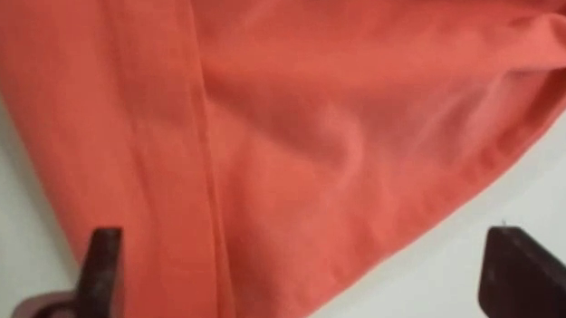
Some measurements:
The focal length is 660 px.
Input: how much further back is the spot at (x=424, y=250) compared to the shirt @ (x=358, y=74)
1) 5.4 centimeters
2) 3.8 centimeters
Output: 2) 3.8 centimeters
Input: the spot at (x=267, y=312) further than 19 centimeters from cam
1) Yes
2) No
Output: 1) Yes
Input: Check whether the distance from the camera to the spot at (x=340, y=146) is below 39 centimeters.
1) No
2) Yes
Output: 2) Yes
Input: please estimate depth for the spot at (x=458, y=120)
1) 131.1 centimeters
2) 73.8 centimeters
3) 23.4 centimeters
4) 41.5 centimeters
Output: 3) 23.4 centimeters
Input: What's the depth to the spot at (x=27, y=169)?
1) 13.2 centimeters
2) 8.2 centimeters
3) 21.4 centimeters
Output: 3) 21.4 centimeters
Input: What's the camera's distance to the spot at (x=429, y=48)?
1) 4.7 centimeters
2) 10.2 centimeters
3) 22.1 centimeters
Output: 3) 22.1 centimeters
